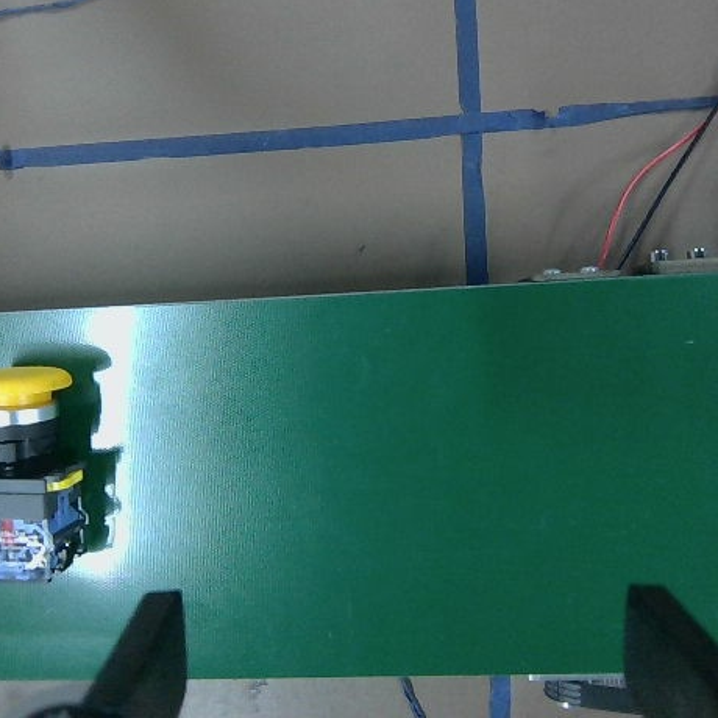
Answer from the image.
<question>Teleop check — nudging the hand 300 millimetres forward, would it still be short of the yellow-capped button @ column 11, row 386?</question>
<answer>No</answer>
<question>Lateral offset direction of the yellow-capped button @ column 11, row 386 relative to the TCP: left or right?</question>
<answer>My answer: left.</answer>
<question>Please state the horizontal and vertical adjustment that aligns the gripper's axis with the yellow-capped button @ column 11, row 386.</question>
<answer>Move the gripper 141 millimetres left and 28 millimetres up.</answer>
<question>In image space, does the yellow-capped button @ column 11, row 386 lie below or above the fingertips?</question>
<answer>In the image, the yellow-capped button @ column 11, row 386 is above the fingertips.</answer>
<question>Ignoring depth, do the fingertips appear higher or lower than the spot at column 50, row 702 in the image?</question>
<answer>In the image, the fingertips appear higher than the spot at column 50, row 702.</answer>
